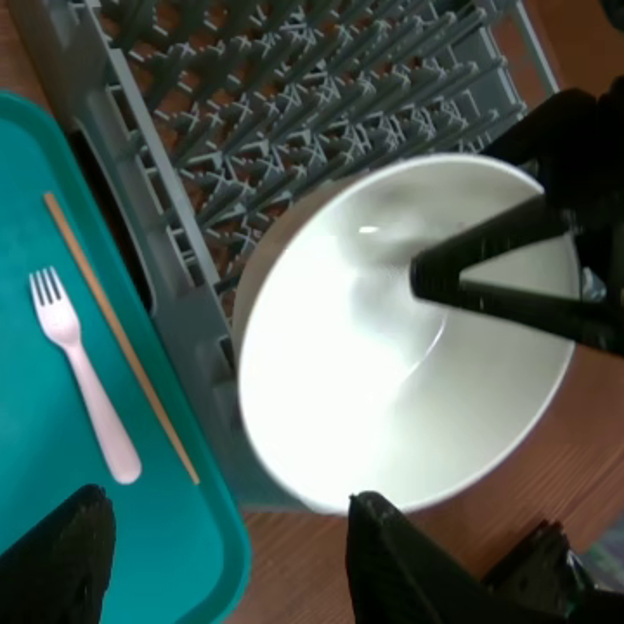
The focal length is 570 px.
- the chopstick distance (gripper tips): 0.36 meters.
- L/R of the fork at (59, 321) w.r.t. gripper: Left.
- the fork forward offset from the fingertips along the approach axis: 0.28 meters.
